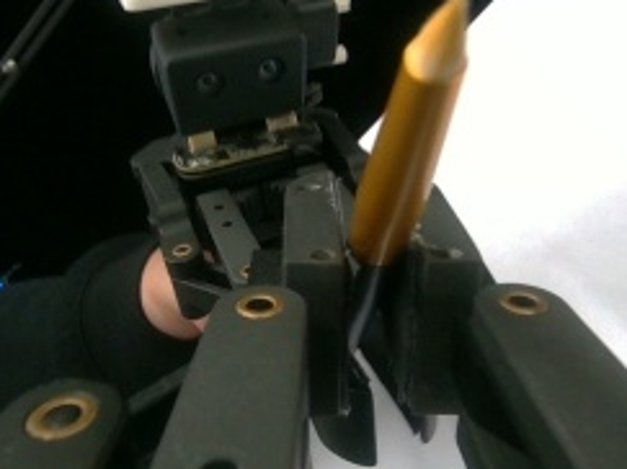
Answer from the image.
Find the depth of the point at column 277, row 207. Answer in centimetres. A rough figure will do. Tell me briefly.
The camera is separated from the point at column 277, row 207 by 19 cm.
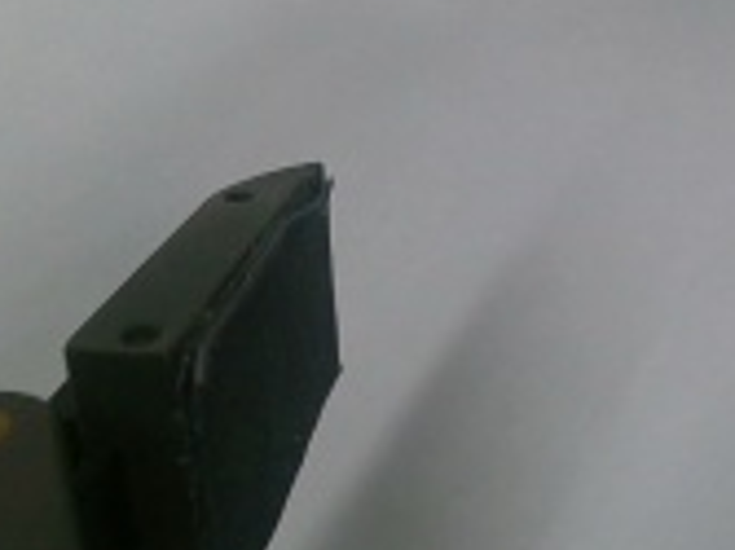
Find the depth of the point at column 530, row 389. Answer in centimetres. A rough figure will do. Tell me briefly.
The camera is separated from the point at column 530, row 389 by 15 cm.
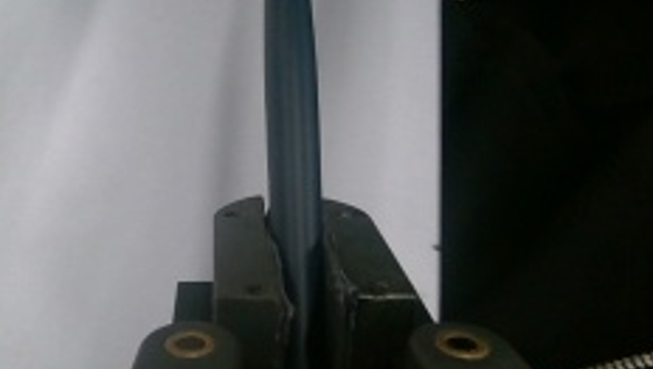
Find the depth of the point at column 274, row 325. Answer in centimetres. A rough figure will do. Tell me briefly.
The camera is separated from the point at column 274, row 325 by 8 cm.
